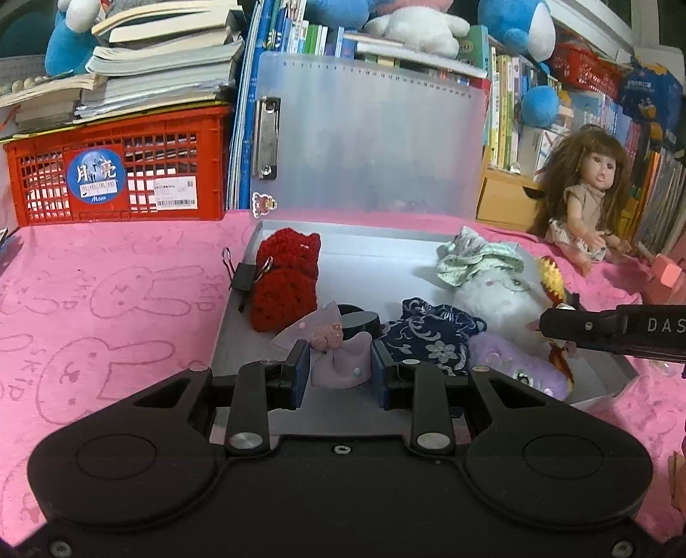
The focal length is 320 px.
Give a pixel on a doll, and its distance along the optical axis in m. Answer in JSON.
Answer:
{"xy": [587, 193], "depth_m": 0.403}

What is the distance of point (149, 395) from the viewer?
2.81 inches

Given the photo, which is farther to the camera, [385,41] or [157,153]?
[385,41]

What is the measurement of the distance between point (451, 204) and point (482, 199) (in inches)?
2.73

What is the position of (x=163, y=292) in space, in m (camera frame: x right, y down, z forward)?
(-0.153, 0.019, 0.245)

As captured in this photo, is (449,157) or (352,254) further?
(449,157)

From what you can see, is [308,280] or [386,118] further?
[386,118]

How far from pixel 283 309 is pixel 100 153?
0.348m

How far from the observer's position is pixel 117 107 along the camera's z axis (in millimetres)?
272

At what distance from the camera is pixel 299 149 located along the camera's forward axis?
37.1 cm

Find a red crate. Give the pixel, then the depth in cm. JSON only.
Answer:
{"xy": [115, 171], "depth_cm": 33.2}

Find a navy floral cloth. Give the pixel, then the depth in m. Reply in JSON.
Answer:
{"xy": [428, 339], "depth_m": 0.188}

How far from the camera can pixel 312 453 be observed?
59 millimetres

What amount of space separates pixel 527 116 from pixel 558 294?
408mm

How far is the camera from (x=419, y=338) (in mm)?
189

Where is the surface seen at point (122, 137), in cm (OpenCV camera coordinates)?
(-27.6, -16.8, 30.9)

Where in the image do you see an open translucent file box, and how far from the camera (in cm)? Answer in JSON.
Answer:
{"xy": [368, 261], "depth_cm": 31.6}

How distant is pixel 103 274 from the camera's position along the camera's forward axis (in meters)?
0.252

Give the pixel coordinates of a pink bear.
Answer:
(326,338)

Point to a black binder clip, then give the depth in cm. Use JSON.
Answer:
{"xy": [239, 274], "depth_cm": 22.1}

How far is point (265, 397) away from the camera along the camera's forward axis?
0.257 ft

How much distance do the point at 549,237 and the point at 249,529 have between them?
1.854 feet

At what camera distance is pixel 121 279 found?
0.824 feet
